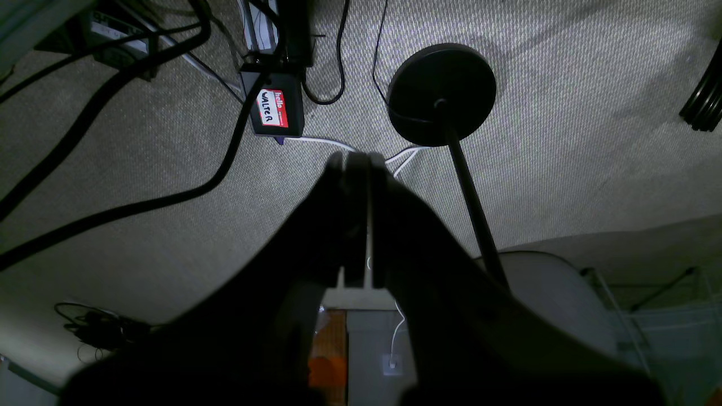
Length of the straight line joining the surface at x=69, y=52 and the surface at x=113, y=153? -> roughly 24.3 centimeters
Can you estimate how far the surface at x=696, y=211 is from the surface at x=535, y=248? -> roughly 46.5 centimeters
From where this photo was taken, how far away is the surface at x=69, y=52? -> 59.5 centimeters or so.
